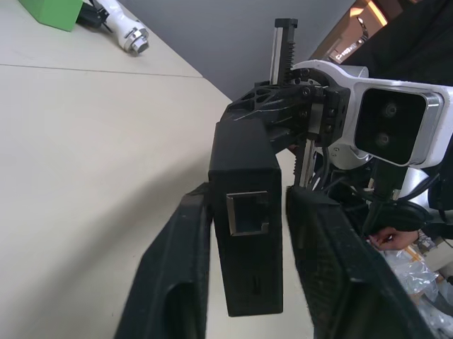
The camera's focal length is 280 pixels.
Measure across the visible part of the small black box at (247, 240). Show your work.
Actual size ≈ 7.6 cm
Edge pixels: (242, 120), (251, 314)
Size in the image = √((251 - 242)² + (314 - 120)²) = 194 px
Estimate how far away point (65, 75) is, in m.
0.32
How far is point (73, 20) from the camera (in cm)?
40.3
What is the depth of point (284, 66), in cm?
17.0
